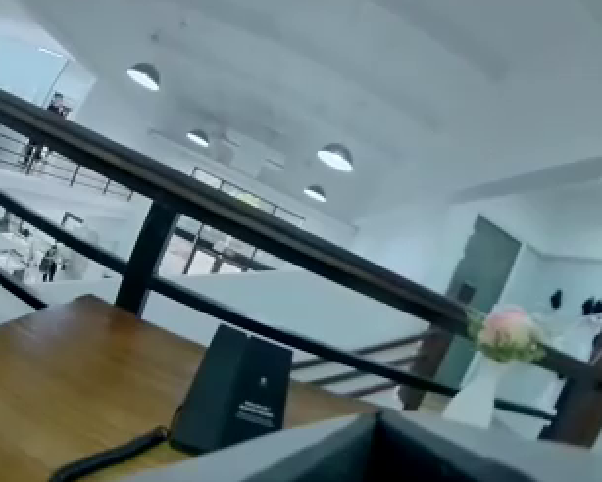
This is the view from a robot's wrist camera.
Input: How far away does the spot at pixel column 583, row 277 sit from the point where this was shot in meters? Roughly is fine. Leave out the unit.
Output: 2.8
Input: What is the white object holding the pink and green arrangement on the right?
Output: It is a white vase with flowers in it.
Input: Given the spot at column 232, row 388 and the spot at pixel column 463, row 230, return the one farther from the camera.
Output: spot at pixel column 463, row 230
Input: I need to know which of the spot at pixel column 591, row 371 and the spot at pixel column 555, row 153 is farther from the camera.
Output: spot at pixel column 555, row 153
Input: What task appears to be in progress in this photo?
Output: Unclear; no task is plainly visible
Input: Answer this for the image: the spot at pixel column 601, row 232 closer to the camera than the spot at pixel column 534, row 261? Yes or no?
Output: Yes
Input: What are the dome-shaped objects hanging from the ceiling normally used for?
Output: Lighting the room
